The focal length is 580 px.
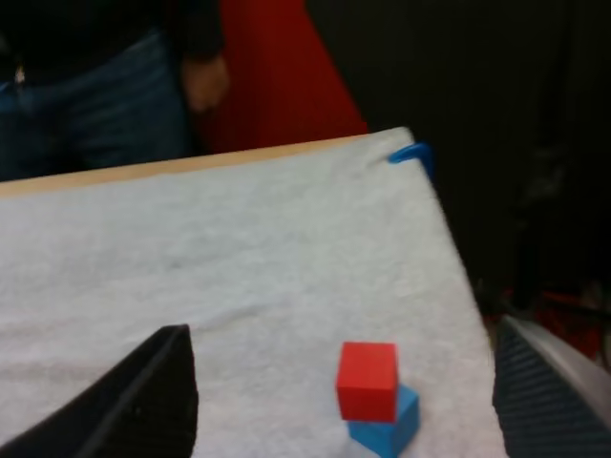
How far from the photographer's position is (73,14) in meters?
0.74

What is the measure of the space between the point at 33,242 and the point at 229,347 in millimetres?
313

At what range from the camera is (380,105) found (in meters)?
1.10

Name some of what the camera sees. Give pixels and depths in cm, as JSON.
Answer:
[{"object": "blue cube", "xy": [387, 430], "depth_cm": 40.6}, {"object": "red cube", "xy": [368, 381], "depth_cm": 39.4}]

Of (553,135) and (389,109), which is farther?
(389,109)

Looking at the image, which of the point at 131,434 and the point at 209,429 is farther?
the point at 209,429

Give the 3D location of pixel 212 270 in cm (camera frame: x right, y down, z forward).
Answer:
(-10.7, 3.5, 62.0)

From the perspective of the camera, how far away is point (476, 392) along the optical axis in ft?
1.53

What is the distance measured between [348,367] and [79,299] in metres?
0.34

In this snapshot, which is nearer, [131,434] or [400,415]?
[131,434]

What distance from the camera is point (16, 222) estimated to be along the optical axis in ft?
2.39

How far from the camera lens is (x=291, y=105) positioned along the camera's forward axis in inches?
42.94

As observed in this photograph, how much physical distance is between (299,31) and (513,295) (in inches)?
23.52

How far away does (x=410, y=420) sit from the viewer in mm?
422

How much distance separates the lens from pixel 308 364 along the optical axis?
508 millimetres

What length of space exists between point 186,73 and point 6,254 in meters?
0.37

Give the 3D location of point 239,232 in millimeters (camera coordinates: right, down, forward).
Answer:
(-84, -6, 667)

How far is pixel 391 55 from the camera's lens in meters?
1.04
